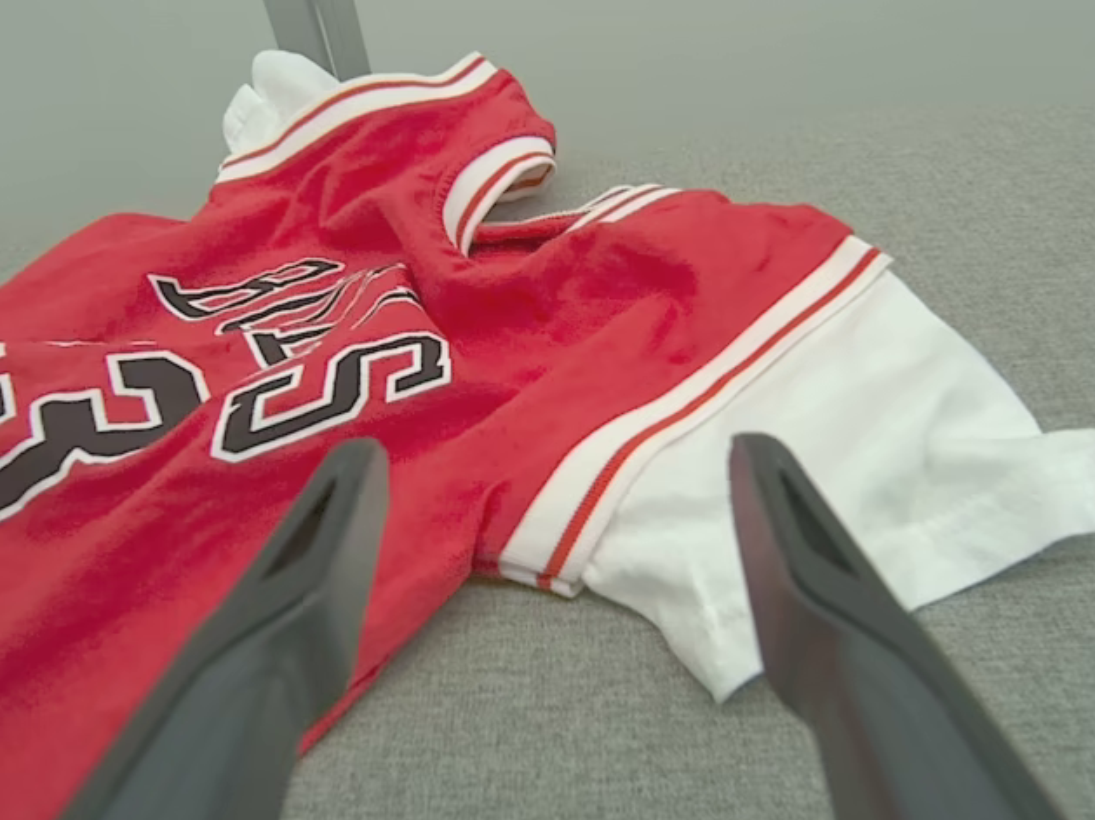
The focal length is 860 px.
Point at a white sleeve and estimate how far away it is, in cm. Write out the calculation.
Pixel: (954, 486)
Edges: (747, 385), (921, 605)
Apparent span = √((921 − 747)² + (605 − 385)²) = 280 px
Real span ≈ 7.1 cm
Depth = focal length × real span / apparent span = 860 × 7.1 / 280 = 21.8 cm
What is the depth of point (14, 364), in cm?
25.7
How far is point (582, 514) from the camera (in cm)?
20.3
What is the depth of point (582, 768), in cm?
17.7
